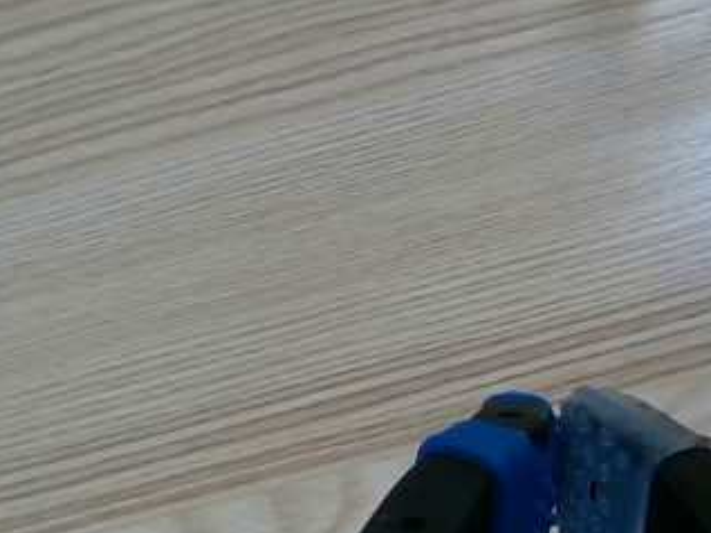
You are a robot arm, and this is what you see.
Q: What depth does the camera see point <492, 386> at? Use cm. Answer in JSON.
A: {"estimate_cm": 19}
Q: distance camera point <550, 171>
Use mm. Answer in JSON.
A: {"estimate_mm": 206}
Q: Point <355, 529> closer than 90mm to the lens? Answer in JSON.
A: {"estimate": false}
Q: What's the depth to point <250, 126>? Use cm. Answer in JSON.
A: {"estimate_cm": 23}
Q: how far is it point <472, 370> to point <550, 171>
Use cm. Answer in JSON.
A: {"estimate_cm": 5}
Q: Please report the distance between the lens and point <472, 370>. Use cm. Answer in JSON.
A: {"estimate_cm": 20}
